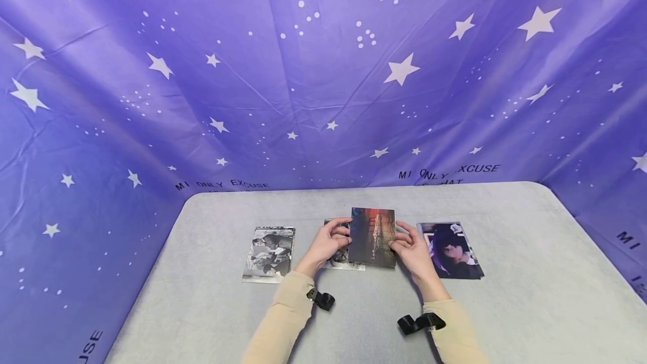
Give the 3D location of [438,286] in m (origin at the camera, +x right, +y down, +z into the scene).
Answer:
(0.205, 0.200, 0.409)

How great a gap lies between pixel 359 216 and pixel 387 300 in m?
0.20

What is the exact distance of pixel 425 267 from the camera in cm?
42.8

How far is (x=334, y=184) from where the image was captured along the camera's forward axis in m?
0.65

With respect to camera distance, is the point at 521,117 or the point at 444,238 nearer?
the point at 521,117

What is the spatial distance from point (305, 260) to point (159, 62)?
45.6 centimetres

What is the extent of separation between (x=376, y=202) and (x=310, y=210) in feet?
0.59

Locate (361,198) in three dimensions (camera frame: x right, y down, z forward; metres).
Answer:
(0.113, 0.051, 0.654)

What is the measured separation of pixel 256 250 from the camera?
0.57 meters

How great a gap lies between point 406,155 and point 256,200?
1.428 feet

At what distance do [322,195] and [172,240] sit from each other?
0.41 meters

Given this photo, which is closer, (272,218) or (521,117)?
(521,117)

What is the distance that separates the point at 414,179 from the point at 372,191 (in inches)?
4.63

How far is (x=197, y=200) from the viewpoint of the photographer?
71.0 centimetres

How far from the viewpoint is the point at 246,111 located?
416 millimetres

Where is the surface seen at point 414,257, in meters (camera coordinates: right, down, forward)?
(0.178, 0.157, 0.445)

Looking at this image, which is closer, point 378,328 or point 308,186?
point 378,328

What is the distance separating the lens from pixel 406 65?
0.34m

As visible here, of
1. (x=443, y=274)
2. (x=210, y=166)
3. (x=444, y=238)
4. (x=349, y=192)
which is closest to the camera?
(x=443, y=274)

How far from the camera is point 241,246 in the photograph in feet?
1.91

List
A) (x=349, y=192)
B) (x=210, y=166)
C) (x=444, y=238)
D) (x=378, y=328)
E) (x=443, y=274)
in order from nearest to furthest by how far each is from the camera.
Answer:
(x=378, y=328) < (x=443, y=274) < (x=444, y=238) < (x=210, y=166) < (x=349, y=192)

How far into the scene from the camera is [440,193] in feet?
2.10

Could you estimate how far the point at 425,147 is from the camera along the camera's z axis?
569 millimetres
